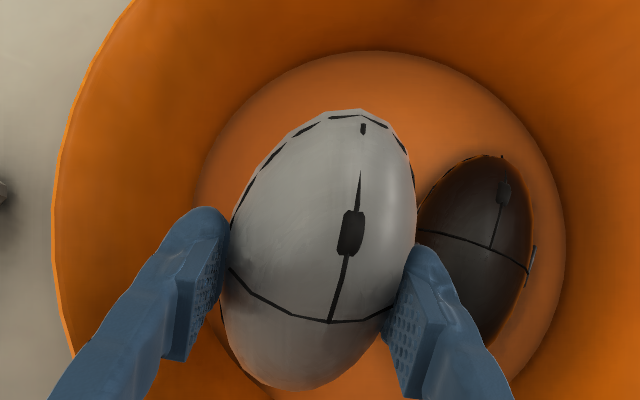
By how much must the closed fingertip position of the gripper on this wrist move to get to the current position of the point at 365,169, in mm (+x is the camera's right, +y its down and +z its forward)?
(17, -32, -30)

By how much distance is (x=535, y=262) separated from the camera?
11.09 inches

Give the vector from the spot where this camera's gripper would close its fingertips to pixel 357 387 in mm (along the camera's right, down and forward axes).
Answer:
(22, 67, 87)

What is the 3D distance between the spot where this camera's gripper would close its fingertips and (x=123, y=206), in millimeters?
83

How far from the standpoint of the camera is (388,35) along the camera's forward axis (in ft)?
0.92

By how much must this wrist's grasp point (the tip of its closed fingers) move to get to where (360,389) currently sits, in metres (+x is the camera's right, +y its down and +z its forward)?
(0.024, 0.068, 0.087)

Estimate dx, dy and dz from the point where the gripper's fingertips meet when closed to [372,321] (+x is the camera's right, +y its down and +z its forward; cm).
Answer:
(2.0, 1.3, -1.0)

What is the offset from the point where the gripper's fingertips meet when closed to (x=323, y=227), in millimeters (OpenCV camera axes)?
(5, -17, -30)

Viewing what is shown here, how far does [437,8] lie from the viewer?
0.26 m

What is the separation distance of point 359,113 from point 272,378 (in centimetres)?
9.2

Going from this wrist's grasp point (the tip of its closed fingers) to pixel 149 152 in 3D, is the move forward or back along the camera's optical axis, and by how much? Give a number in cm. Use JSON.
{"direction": "forward", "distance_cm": 5.0}

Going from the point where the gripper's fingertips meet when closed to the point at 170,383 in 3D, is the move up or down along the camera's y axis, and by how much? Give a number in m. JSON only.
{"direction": "down", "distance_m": 0.045}

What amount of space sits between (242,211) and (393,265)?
0.154 ft

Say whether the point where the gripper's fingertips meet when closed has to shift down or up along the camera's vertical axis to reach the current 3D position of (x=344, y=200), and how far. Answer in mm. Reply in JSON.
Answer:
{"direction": "up", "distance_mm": 24}

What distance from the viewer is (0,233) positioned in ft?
0.85

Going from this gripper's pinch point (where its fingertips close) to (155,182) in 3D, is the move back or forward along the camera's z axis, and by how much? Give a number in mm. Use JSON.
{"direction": "forward", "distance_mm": 58}

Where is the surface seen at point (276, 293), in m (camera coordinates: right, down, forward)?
(-0.012, 0.027, 0.154)

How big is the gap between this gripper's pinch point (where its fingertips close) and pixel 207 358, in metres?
0.09

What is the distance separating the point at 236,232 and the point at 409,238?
0.05m

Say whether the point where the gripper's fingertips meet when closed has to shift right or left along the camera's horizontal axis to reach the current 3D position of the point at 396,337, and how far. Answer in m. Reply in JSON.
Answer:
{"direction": "right", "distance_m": 0.027}
